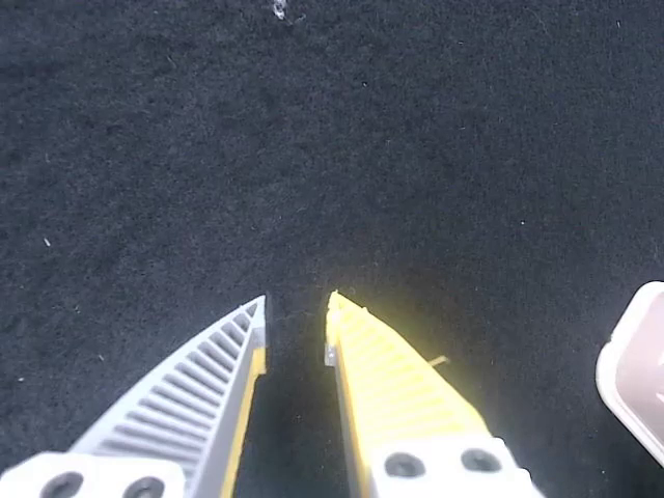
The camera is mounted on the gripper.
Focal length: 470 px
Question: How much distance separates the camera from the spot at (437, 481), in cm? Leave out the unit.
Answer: 7.2

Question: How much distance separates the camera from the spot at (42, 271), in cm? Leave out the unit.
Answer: 15.2

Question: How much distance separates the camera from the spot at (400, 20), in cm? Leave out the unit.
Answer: 21.2

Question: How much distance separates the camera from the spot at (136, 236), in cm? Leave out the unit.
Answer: 16.2

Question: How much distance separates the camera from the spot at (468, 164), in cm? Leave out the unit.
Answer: 21.2

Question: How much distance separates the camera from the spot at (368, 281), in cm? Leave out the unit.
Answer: 18.7

